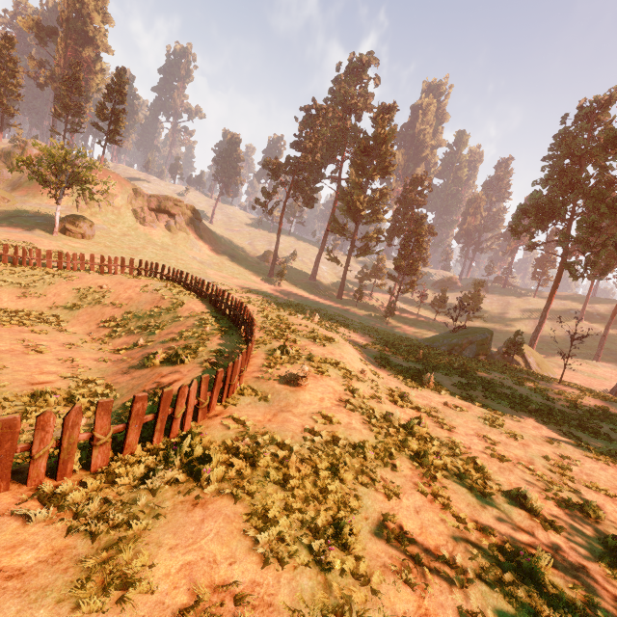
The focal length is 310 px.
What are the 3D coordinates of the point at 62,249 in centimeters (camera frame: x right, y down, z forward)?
(-2494, -600, 3123)

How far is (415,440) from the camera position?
401 inches

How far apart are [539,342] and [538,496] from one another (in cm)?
5311

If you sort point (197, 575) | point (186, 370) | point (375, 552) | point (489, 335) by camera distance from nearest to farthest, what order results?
point (197, 575)
point (375, 552)
point (186, 370)
point (489, 335)

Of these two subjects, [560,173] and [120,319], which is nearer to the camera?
[120,319]

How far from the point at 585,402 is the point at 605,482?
14.3 meters

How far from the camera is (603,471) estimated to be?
1108 cm

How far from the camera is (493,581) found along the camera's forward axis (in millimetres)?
5410

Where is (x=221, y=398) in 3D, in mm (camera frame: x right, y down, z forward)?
(-2532, 2616, 8953)

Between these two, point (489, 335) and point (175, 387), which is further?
point (489, 335)

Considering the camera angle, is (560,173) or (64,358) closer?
(64,358)

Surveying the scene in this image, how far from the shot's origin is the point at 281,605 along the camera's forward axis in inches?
163

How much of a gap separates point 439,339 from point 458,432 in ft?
71.5

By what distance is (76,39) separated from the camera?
63719 mm

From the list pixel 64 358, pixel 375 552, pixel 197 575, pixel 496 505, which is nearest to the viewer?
pixel 197 575

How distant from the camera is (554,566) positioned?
20.5 feet

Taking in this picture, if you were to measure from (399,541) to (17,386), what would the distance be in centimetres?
1197

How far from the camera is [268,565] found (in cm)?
452

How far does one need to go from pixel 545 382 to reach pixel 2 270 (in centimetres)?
4051

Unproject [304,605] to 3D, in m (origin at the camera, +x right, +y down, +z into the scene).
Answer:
(-0.06, 4.05, 4.20)

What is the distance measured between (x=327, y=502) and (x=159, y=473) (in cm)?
324

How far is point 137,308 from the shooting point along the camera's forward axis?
17.9 meters

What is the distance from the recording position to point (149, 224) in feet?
163
